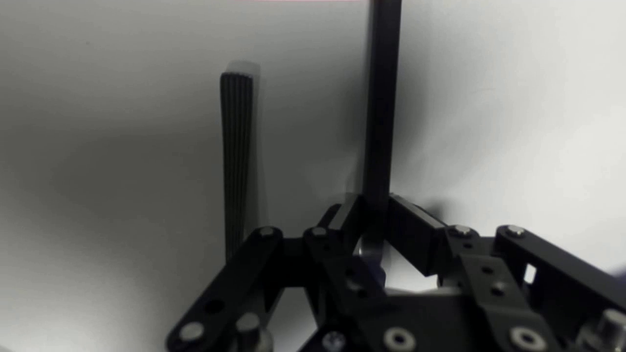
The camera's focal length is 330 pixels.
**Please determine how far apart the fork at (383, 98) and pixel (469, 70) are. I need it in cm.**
My estimate is 3.9cm.

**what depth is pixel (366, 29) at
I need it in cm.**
It's roughly 13.7cm from the lens.

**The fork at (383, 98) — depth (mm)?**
The camera is 143mm from the fork at (383, 98).

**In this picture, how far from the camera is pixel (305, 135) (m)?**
I'd estimate 0.152m.

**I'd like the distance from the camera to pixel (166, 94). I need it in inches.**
The camera is 5.7in from pixel (166, 94).

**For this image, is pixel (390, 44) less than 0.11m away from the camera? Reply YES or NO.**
NO

